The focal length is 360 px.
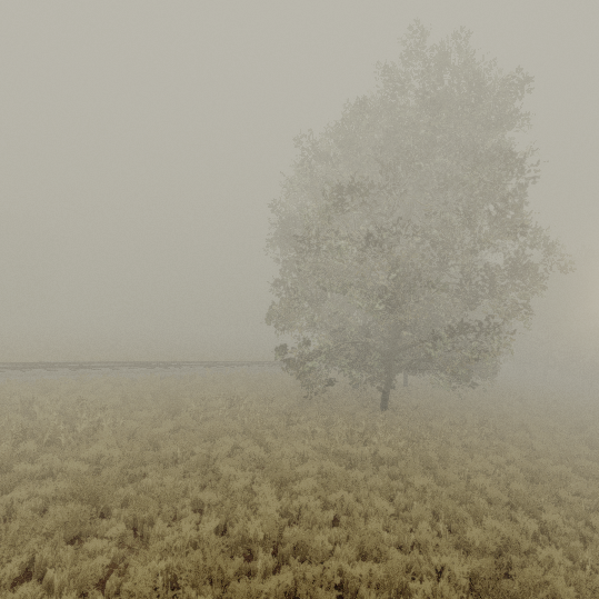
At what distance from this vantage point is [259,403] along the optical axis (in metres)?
17.7

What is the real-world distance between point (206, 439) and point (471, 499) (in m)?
8.20

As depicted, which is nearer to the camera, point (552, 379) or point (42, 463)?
point (42, 463)

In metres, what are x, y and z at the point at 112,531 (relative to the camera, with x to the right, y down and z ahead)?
(-3.34, 4.19, 6.59)

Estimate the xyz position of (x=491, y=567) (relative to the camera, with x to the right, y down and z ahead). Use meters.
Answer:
(3.26, 4.54, 5.80)

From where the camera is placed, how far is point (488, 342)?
23505 millimetres

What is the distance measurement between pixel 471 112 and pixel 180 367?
22.8 metres

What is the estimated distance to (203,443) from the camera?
11.4 metres

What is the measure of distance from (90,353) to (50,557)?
2879 cm

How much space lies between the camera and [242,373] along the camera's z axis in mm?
26502

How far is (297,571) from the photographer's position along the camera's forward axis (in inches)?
238

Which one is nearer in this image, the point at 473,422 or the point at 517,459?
the point at 517,459

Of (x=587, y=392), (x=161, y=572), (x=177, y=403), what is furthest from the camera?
(x=587, y=392)

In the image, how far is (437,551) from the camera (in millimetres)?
6876

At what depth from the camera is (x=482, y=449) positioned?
1347cm

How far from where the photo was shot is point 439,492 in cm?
900

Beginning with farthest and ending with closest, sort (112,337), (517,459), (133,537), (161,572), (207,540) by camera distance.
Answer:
(112,337), (517,459), (133,537), (207,540), (161,572)

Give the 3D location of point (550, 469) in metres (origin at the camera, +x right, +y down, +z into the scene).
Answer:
(8.35, 5.65, 11.27)

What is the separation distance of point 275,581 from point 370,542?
6.72 feet

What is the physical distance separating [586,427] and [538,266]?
10210mm

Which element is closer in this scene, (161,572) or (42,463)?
(161,572)
